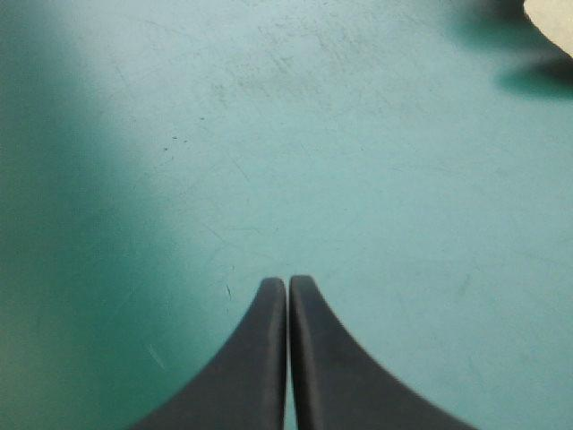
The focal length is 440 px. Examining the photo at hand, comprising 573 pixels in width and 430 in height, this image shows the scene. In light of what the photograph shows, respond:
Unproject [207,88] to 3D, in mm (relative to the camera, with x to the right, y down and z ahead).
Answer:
(-69, -96, 406)

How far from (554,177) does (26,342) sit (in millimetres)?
361

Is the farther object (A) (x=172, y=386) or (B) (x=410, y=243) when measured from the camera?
(B) (x=410, y=243)

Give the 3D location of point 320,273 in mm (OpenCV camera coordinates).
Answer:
(24, 51, 282)

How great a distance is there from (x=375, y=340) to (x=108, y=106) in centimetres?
30.1

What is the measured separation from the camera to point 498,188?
312 millimetres

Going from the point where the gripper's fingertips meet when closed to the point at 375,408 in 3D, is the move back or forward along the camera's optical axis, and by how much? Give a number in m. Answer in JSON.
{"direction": "back", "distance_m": 0.058}

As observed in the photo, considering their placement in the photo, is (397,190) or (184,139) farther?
(184,139)

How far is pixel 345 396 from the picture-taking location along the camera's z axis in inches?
2.58

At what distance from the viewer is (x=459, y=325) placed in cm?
25.5

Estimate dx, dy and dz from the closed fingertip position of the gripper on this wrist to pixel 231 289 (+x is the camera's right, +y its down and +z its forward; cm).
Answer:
(-3.4, 3.0, 16.0)

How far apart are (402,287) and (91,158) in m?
0.258

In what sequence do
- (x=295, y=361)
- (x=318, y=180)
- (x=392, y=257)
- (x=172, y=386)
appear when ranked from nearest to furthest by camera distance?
(x=295, y=361) → (x=172, y=386) → (x=392, y=257) → (x=318, y=180)

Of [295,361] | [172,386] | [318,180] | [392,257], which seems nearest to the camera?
[295,361]

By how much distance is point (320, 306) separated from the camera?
0.321ft

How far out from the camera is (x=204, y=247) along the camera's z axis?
30.1 centimetres

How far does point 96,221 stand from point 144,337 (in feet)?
0.329

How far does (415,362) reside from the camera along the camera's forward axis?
245mm

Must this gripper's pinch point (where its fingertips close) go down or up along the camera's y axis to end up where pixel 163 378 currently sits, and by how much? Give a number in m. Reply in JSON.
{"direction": "down", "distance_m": 0.072}

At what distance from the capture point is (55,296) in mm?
286

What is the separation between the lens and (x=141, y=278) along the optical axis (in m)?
0.290

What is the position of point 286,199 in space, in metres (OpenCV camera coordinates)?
(0.003, 0.005, 0.321)

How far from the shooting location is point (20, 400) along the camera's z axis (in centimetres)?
24.8

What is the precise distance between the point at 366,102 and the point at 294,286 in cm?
29.5

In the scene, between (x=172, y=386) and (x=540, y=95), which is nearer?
(x=172, y=386)

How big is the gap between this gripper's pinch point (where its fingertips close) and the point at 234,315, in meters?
0.159

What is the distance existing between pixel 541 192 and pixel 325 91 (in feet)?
0.608
